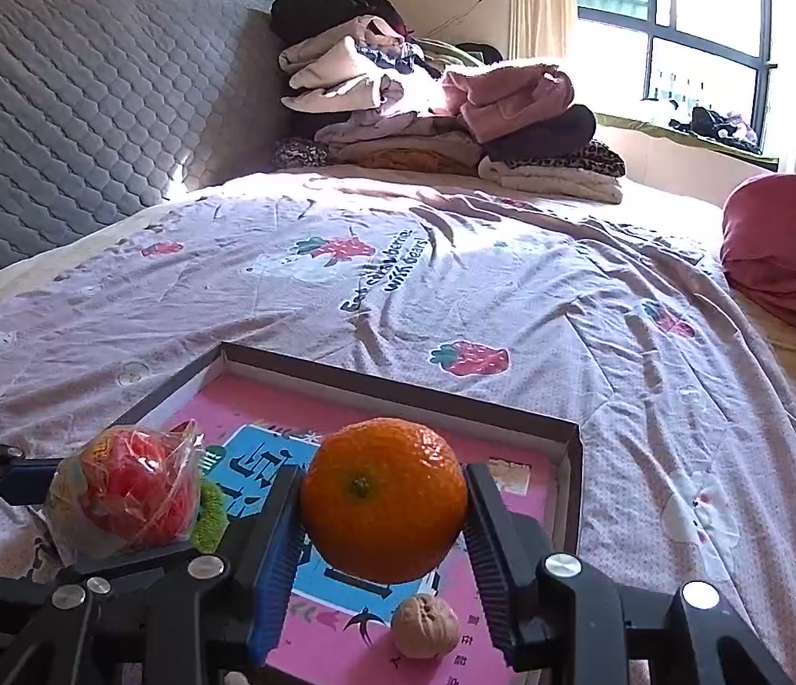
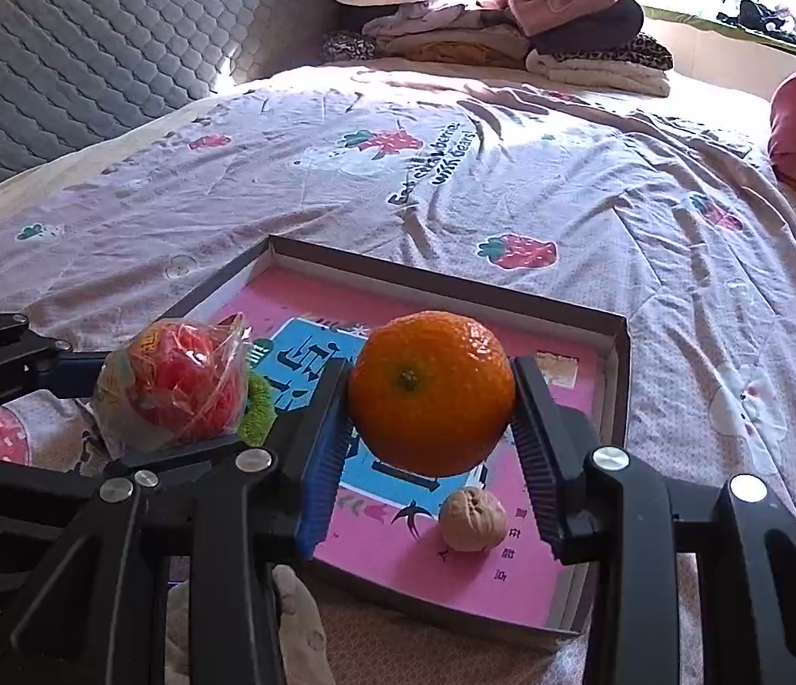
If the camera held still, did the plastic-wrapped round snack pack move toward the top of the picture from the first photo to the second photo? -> Yes
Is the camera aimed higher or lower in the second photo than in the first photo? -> Lower
